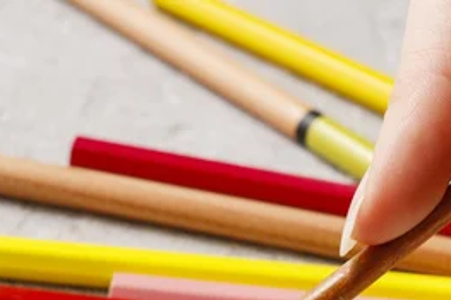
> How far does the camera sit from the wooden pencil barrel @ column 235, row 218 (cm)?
35.7 centimetres
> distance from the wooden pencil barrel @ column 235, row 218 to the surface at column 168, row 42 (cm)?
6.8 centimetres
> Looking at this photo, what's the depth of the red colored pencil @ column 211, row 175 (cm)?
36.4 centimetres
